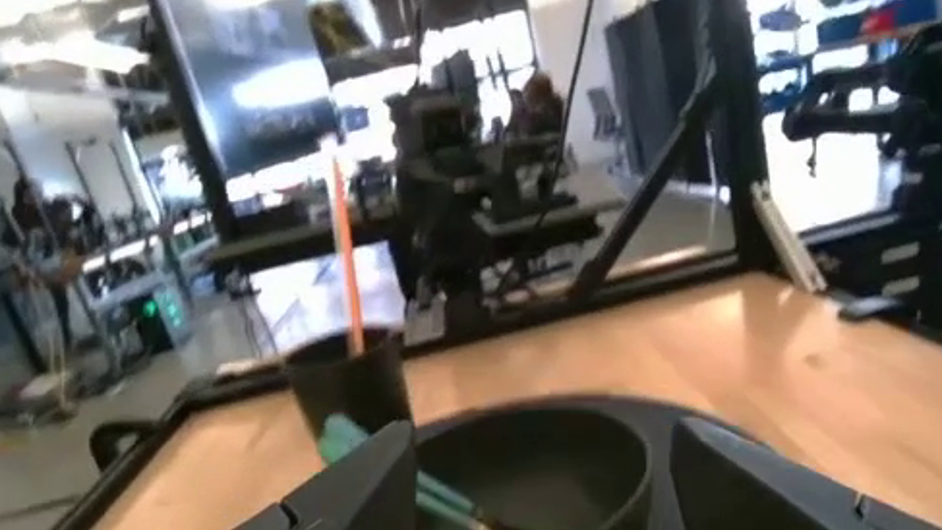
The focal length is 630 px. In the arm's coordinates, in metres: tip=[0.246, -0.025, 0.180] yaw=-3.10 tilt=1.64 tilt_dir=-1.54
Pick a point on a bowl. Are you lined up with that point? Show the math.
Bowl: pixel (534, 496)
Where the gripper would land if it went straight down: below the picture
Error right in the picture ≈ -0.016 m
Error up in the picture ≈ 0.236 m
Picture right, in the arm's axes = (cos(yaw), sin(yaw)) = (cos(-3.10), sin(-3.10)) = (-0.999, -0.042)
Picture up, in the arm's axes = (-sin(yaw), cos(yaw)) = (0.042, -0.999)
Move = error right × picture right + error up × picture up = -0.016 × (-0.999, -0.042) + 0.236 × (0.042, -0.999) = (0.026, -0.235) m
Goal = tip + move = (0.246, -0.025) + (0.026, -0.235) = (0.272, -0.260) m
Length of the move = √(0.026² + (-0.235)²) = 0.236 m
Lined up (within 0.02 m)? 0.236 ≥ 0.02, so no
